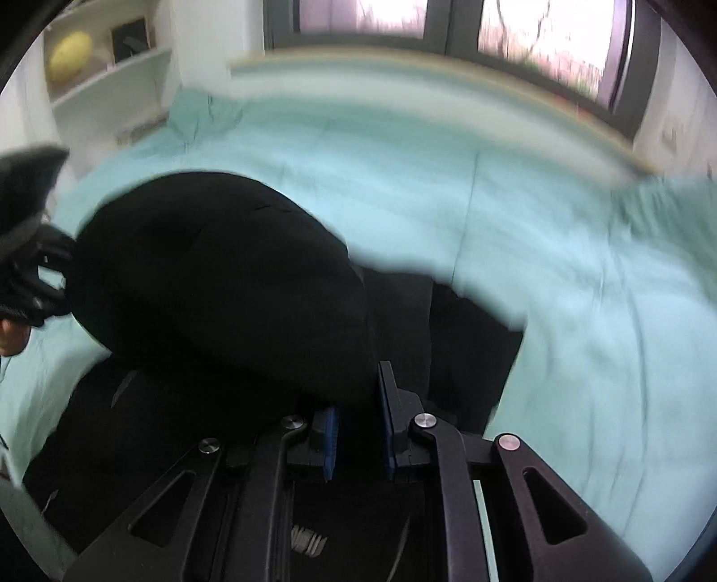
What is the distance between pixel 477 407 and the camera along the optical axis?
0.220 meters

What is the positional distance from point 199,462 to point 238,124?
893mm

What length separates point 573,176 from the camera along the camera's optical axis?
1.511ft

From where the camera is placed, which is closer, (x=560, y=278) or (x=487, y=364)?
(x=487, y=364)

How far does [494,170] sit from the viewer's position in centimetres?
49.4

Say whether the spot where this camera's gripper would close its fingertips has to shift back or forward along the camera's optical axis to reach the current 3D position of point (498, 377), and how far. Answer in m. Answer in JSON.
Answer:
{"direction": "forward", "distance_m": 0.101}

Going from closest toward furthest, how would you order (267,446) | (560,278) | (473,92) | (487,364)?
(267,446), (487,364), (560,278), (473,92)

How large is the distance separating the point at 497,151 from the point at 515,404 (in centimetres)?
53.7

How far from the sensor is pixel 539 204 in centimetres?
45.4

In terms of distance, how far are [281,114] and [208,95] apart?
0.409m

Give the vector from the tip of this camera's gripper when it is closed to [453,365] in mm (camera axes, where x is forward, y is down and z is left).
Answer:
(108, 26, -89)

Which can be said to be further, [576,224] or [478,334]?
[576,224]

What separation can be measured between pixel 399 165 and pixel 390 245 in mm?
222

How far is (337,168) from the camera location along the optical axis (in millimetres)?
508

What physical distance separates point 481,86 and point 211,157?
0.693 metres

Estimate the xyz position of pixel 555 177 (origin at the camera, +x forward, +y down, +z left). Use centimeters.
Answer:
(46.6, -27.6, -46.0)

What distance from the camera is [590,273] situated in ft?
1.225

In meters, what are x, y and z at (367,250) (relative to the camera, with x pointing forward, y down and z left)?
(0.403, -0.069, -0.018)

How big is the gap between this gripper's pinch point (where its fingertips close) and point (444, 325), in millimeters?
151

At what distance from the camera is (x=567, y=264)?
15.16 inches

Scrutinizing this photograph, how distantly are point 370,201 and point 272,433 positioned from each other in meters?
0.445

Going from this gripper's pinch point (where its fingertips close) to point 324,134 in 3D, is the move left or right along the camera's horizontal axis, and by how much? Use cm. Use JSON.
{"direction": "left", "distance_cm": 7.5}

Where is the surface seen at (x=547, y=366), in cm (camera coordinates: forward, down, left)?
(29.2, 9.2, -25.5)

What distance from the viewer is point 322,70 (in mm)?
572

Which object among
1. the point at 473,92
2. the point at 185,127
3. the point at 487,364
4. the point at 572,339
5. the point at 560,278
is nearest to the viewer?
the point at 487,364

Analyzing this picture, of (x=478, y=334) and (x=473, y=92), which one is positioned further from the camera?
(x=473, y=92)

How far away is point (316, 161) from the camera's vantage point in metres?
0.519
